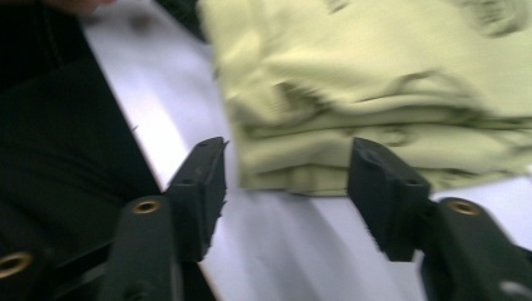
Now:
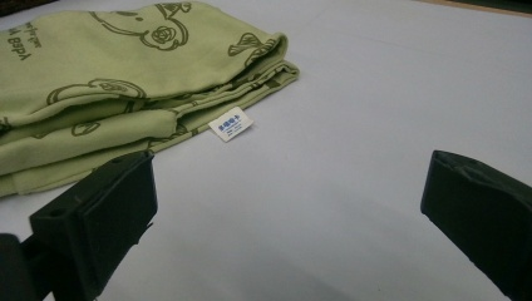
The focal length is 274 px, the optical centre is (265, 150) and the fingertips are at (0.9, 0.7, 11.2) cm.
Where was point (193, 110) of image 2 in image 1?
[525, 145]
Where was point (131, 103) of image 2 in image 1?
[456, 114]
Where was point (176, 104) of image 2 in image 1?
[497, 130]
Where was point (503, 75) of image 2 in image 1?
out of view
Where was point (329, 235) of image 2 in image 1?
out of view
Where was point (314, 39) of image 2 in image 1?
out of view
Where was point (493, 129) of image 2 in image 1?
out of view
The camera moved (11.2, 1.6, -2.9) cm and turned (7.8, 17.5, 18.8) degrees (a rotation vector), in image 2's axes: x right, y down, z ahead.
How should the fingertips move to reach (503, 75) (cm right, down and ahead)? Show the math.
In image 1: out of view, so can't triangulate
Depth by eye ≈ 24.2 cm
Right of the camera ≈ 21.3 cm
Down from the camera ≈ -6.7 cm
Offset = (right, down, depth) − fingertips = (21.3, -6.7, 24.2) − (0.9, 0.7, 11.2) = (20.4, -7.4, 13.0) cm
Is that point where the fingertips would close? no
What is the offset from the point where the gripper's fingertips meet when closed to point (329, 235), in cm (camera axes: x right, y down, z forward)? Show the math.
In image 1: out of view, so can't triangulate
Depth by eye ≈ 13.8 cm
Right of the camera = (x − centre x) × depth ÷ focal length = (329 − 265) × 13.8 ÷ 274 = 3.2 cm
Down from the camera = (y − centre y) × depth ÷ focal length = (235 − 150) × 13.8 ÷ 274 = 4.3 cm
Offset = (right, down, depth) − fingertips = (3.2, 4.3, 13.8) − (0.9, 0.7, 11.2) = (2.3, 3.6, 2.6) cm
Is that point where the fingertips would close? no
